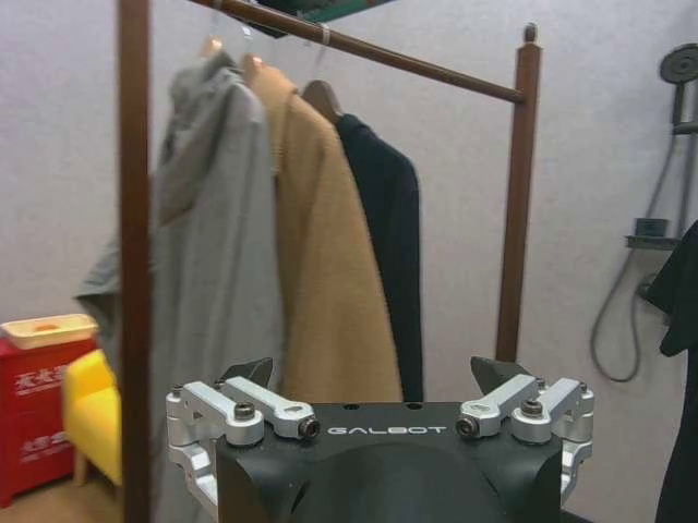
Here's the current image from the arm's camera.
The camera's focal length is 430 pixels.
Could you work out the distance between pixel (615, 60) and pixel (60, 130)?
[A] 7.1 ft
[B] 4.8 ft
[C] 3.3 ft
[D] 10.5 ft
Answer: [A] 7.1 ft
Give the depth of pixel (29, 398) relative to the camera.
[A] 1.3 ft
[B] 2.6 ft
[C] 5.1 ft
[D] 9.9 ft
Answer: [C] 5.1 ft
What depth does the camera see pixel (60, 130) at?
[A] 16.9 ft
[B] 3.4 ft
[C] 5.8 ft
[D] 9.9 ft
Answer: [C] 5.8 ft
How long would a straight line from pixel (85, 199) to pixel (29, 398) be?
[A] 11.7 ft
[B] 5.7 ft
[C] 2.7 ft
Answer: [C] 2.7 ft
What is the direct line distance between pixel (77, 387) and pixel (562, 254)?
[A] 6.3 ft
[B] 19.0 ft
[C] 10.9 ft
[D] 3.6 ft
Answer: [A] 6.3 ft
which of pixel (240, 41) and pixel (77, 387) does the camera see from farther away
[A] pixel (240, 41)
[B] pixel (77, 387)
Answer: [A] pixel (240, 41)
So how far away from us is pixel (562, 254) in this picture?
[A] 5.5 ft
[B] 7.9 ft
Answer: [A] 5.5 ft
